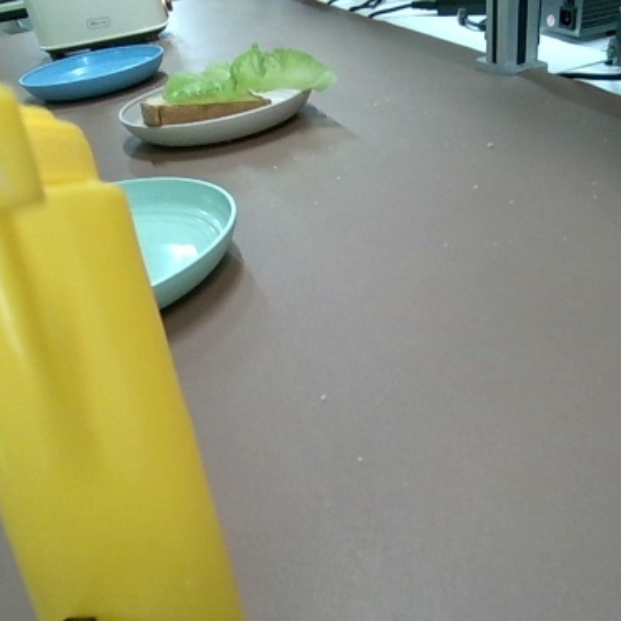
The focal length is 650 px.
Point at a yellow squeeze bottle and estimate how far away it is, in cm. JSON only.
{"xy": [17, 242], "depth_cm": 11.3}
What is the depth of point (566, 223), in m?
0.39
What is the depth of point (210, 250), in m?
0.35
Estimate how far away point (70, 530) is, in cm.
13.4
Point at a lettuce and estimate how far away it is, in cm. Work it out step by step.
Position in the image: (257, 70)
Edges: (167, 83), (319, 63)
Size in the image = √((319 - 167)² + (83 - 63)²) = 153 px
Actual size ≈ 14.8 cm
Distance = focal length · actual size / size in the image = 650 · 14.8 / 153 = 62.9 cm
